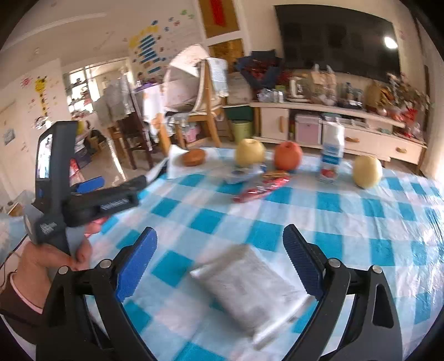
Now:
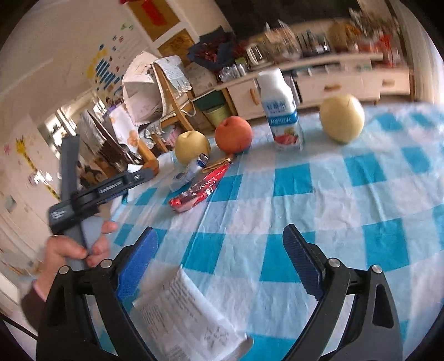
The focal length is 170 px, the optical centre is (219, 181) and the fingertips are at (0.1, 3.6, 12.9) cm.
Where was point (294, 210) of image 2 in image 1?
[330, 220]
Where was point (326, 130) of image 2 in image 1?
[354, 176]
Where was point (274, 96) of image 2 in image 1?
[333, 143]
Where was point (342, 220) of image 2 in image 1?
[359, 232]
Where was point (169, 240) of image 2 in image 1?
[229, 222]
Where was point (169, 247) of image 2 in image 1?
[230, 228]
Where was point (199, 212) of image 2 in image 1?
[257, 206]
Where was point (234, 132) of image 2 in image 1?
[293, 155]
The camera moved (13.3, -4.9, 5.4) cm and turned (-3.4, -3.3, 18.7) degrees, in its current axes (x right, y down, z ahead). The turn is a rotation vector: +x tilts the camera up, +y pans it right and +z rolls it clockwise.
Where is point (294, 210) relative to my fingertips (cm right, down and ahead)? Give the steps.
Same point in image 1: (330, 220)
Lens distortion: too large to triangulate
Depth ≈ 18.9 cm
Right of the camera ≈ 9.1 cm
Down from the camera ≈ 3.4 cm
From the fingertips = (right, down, depth) - fingertips = (9.1, 3.4, 18.9) - (0.1, 3.6, 12.9) = (9.0, -0.2, 6.0) cm
Between the fingers? no
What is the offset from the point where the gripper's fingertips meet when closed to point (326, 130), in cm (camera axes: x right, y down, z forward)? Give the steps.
Same point in image 1: (354, 176)
Lens distortion: too large to triangulate
Depth ≈ 22.9 cm
Right of the camera ≈ 17.4 cm
Down from the camera ≈ -8.2 cm
From the fingertips = (right, down, depth) - fingertips = (17.4, -8.2, 22.9) - (0.1, 3.6, 12.9) = (17.3, -11.8, 10.0) cm
Between the fingers? no
